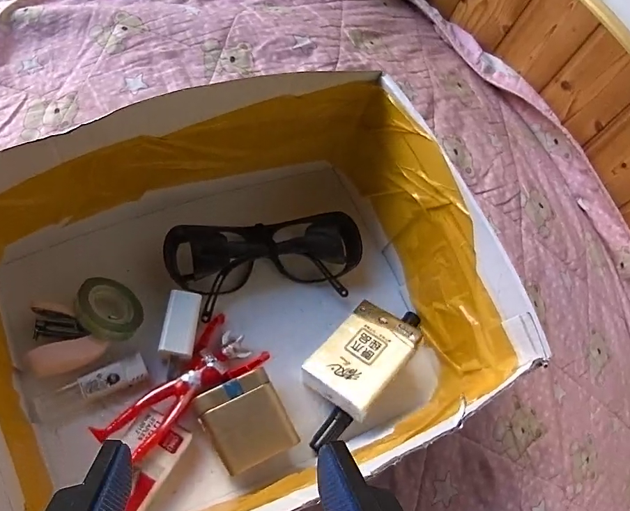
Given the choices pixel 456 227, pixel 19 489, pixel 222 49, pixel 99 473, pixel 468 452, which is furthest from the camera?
pixel 222 49

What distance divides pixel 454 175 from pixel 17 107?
0.388 m

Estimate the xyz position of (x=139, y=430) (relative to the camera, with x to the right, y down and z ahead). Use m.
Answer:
(-0.108, 0.109, 0.236)

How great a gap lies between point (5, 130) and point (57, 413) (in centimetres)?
27.3

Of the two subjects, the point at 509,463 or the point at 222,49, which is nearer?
the point at 509,463

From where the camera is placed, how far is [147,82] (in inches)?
15.02

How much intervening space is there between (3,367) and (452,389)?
1.028 ft

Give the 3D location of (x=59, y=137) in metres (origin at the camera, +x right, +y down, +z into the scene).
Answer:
(-0.134, -0.072, 0.201)

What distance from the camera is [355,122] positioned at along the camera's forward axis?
1.105 feet

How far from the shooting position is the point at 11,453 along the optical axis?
0.158 m

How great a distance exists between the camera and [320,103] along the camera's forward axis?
0.302m

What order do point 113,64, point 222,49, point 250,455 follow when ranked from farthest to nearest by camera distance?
point 222,49
point 113,64
point 250,455

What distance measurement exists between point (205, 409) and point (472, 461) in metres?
0.234

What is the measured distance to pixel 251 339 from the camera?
300 mm

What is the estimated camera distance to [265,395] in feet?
0.790

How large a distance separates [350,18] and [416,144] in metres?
0.321

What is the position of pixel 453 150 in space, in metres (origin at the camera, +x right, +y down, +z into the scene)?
(0.156, -0.120, 0.454)

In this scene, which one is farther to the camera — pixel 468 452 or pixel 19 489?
pixel 468 452

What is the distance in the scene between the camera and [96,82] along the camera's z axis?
366 millimetres

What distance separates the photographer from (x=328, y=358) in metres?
0.289

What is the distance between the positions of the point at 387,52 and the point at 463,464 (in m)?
0.461

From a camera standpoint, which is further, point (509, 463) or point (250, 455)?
point (509, 463)

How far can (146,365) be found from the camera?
266mm
